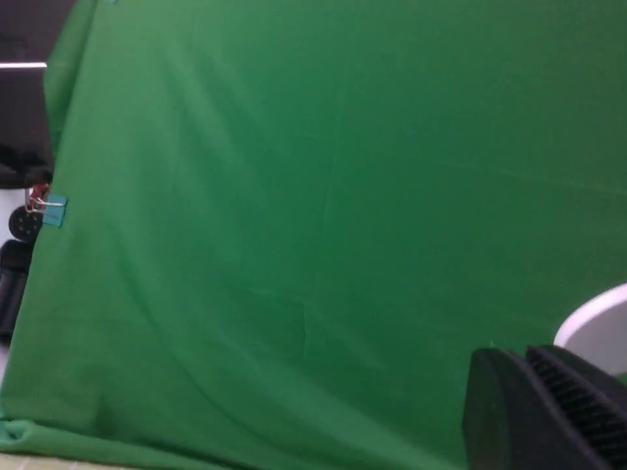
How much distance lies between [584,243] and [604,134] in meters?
0.123

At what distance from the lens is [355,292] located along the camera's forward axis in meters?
0.690

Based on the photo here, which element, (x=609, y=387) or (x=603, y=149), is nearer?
(x=609, y=387)

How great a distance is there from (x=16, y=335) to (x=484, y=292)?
1.810 ft

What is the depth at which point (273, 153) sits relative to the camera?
0.686 meters

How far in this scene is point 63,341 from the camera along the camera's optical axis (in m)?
0.688

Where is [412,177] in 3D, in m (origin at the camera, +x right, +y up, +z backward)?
(0.113, 0.065, -0.681)

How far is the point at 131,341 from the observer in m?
0.688

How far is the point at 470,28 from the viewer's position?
0.665 meters

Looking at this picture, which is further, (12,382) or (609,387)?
(12,382)

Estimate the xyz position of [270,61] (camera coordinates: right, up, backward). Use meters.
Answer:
(-0.049, 0.200, -0.679)

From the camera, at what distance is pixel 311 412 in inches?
26.77

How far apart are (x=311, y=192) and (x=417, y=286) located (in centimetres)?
16.5

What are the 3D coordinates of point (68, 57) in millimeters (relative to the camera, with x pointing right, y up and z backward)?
(-308, 224, -739)

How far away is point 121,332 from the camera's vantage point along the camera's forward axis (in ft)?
2.256

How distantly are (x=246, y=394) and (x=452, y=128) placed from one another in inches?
15.16

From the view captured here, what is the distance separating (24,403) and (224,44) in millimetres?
479

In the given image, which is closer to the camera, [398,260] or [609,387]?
[609,387]

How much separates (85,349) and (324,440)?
298 millimetres

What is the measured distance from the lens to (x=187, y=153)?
69.5 cm

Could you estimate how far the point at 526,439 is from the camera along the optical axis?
9.0 cm
